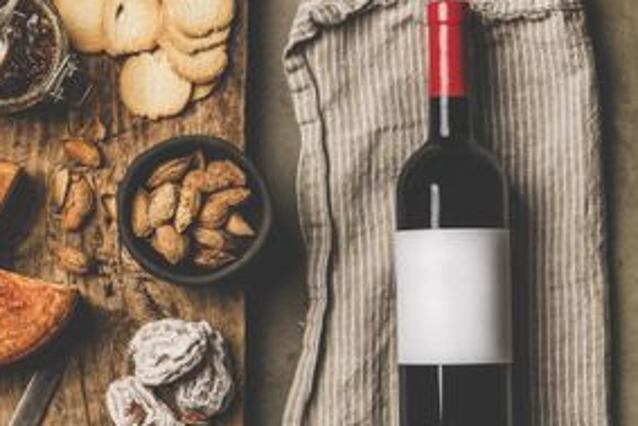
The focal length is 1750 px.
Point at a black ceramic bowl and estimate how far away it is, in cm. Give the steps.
Position in the image: (249, 210)
Edges: (118, 206), (271, 213)
Span in pixels = √((271 − 118)² + (213 − 206)²) = 153 px
Actual span ≈ 8.7 cm
Distance from the camera = focal length × actual span / span in pixels = 1750 × 8.7 / 153 = 99.5 cm
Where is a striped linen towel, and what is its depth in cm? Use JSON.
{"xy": [359, 296], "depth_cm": 103.9}
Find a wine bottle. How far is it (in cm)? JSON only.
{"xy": [454, 312], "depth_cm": 95.9}
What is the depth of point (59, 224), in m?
1.041
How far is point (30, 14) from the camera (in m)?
1.015
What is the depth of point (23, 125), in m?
1.044
